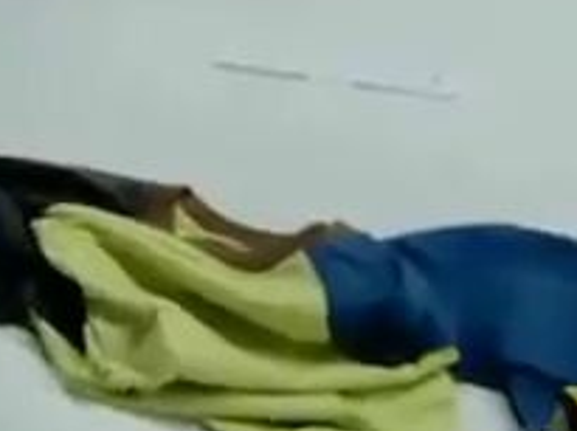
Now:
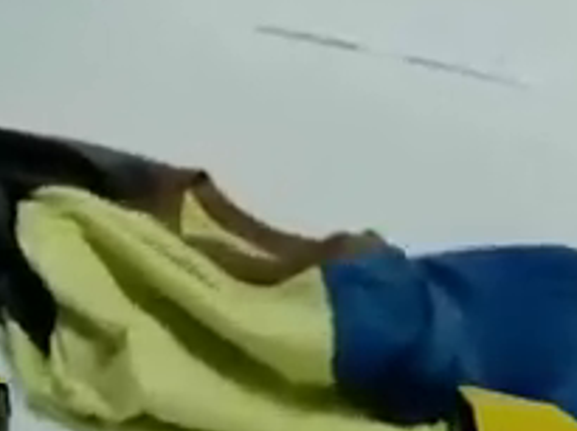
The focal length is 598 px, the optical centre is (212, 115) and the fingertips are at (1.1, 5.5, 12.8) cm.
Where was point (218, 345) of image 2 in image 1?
[229, 319]
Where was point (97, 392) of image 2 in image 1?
[133, 368]
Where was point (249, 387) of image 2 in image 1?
[256, 350]
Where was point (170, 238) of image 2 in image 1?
[173, 239]
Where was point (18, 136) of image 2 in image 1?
[28, 163]
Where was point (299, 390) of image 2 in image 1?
[301, 347]
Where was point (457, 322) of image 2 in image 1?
[424, 286]
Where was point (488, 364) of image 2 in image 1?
[457, 317]
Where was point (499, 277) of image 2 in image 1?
[457, 250]
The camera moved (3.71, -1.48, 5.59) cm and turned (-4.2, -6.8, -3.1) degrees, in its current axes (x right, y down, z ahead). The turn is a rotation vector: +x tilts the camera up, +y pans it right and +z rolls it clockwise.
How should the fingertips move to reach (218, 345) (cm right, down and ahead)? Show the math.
Same point in image 1: (229, 319)
Lens distortion: noticeable, but triangulation still works here
Without the rotation = (229, 319) rotated by (4.2, 6.8, 3.1) degrees = (290, 275)
Shift in x = 290 − 218 = 72 px
Pixels from centre = 290 − 212 = 78 px
Depth = (focal length × move right − pixels from centre × move ahead) ÷ shift = (598 × 3.71 − 78 × 5.59) ÷ 72 = (2218.58 − 436.02) ÷ 72 = 1782.56 ÷ 72 = 24.8 cm
Right of the camera ≈ 0.3 cm
Down from the camera ≈ 10.0 cm
From the fingertips = (right, down, depth) − fingertips = (0.3, 10.0, 24.8) − (1.1, 5.5, 12.8) = (-0.8, 4.5, 12.0) cm
Would closing now pinch that exact spot? no
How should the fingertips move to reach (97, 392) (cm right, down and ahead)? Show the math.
Same point in image 1: (133, 368)
Lens distortion: noticeable, but triangulation still works here
Without the rotation = (133, 368) rotated by (4.2, 6.8, 3.1) degrees = (194, 313)
Shift in x = 194 − 97 = 97 px
Pixels from centre = 194 − 212 = -18 px
Depth = (focal length × move right − pixels from centre × move ahead) ÷ shift = (598 × 3.71 − (-18) × 5.59) ÷ 97 = (2218.58 − (-100.62)) ÷ 97 = 2319.2 ÷ 97 = 23.9 cm
Right of the camera ≈ -5.1 cm
Down from the camera ≈ 12.2 cm
From the fingertips = (right, down, depth) − fingertips = (-5.1, 12.2, 23.9) − (1.1, 5.5, 12.8) = (-6.2, 6.7, 11.1) cm
Would closing now pinch that exact spot? no
